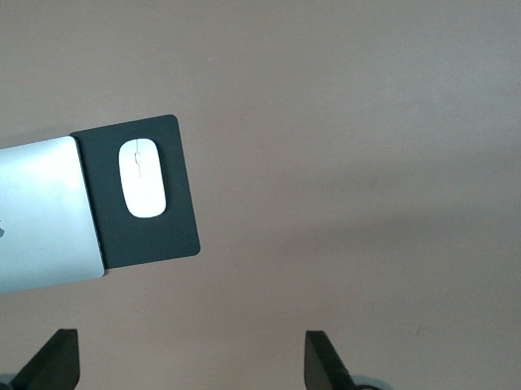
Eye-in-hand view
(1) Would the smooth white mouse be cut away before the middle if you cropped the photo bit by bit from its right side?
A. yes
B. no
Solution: B
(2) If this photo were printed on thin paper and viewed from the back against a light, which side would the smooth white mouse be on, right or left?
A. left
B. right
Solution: B
